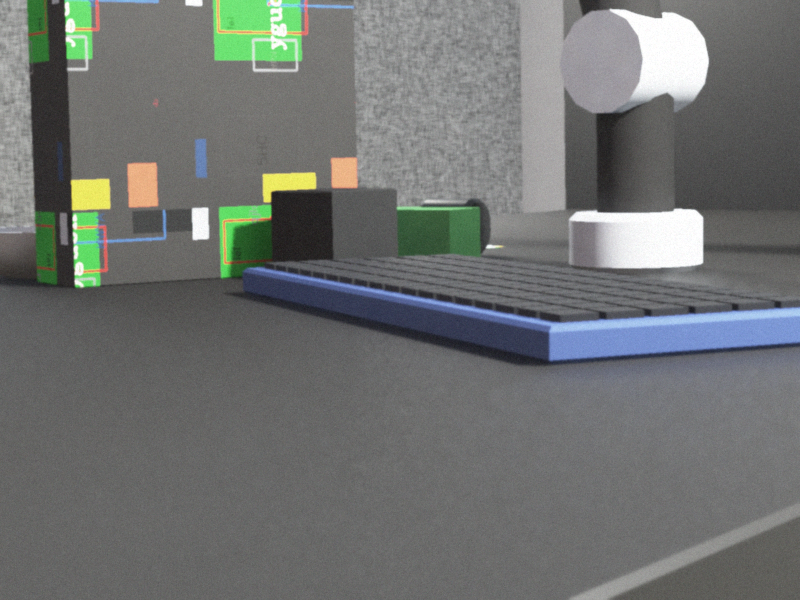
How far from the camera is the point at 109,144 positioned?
1.033m

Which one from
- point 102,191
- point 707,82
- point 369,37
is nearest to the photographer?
point 102,191

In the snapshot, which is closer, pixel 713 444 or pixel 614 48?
pixel 713 444

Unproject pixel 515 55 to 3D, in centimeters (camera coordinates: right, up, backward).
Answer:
(33.0, 69.9, -511.6)

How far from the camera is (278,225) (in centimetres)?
105.7

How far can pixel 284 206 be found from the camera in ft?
3.451

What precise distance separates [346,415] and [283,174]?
57.9 centimetres

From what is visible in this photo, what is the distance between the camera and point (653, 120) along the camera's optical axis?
1057 mm

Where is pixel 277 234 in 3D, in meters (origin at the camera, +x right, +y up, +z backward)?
(-0.072, 0.039, -1.058)

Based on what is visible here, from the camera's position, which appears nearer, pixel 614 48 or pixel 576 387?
pixel 576 387

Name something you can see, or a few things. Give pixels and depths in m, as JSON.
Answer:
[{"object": "block", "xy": [333, 224], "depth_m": 1.025}]

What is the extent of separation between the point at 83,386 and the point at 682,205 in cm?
139.1

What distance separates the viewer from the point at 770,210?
1.869 metres

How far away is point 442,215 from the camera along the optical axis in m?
1.173

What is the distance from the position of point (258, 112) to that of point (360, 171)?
12.318 ft

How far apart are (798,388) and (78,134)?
56.2 cm

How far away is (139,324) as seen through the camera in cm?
81.3

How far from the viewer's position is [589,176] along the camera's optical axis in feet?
6.546
